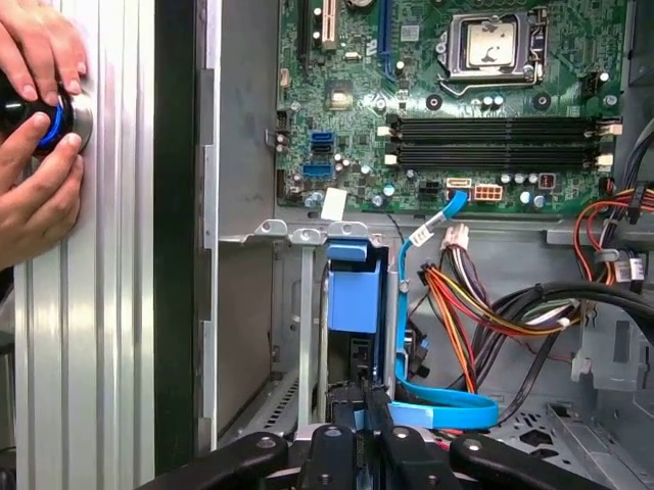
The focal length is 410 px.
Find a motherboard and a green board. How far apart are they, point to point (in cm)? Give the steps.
Motherboard: at (414, 101), depth ≈ 30.3 cm
Green board: at (585, 28), depth ≈ 27.9 cm
Offset in the image plane ≈ 12.3 cm
Depth offset = 30.3 - 27.9 = 2.4 cm
Total distance = √(offset in the image plane² + depth offset²) = √(12.3² + 2.4²) = 12.5 cm
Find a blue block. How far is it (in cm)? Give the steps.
Pixel: (355, 291)
Edges: (354, 273), (354, 332)
Apparent size = 332 - 273 = 59 px
Physical size ≈ 2.6 cm
Depth = focal length × physical size / apparent size = 410 × 2.6 / 59 = 18.1 cm
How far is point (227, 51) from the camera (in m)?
0.237
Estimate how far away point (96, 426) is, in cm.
38.9
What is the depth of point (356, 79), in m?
0.310
